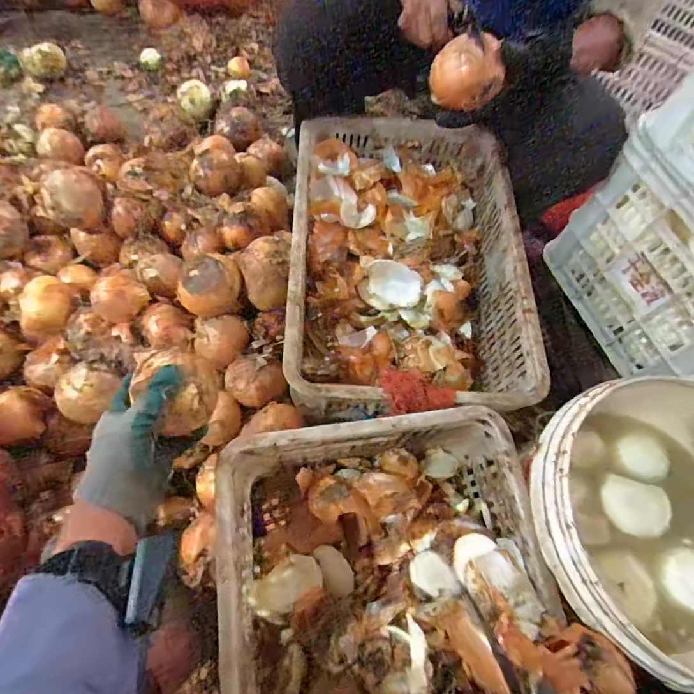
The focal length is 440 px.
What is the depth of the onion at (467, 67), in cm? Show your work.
Edge pixels: (467, 32), (467, 112)
Actual span ≈ 10.8 cm
Span in pixels = 112 - 32 = 80 px
Distance = focal length × actual span / span in pixels = 440 × 10.8 / 80 = 59.4 cm
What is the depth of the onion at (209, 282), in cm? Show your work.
Edge pixels: (177, 285), (242, 285)
Actual span ≈ 10.6 cm
Span in pixels = 242 - 177 = 65 px
Distance = focal length × actual span / span in pixels = 440 × 10.6 / 65 = 71.8 cm
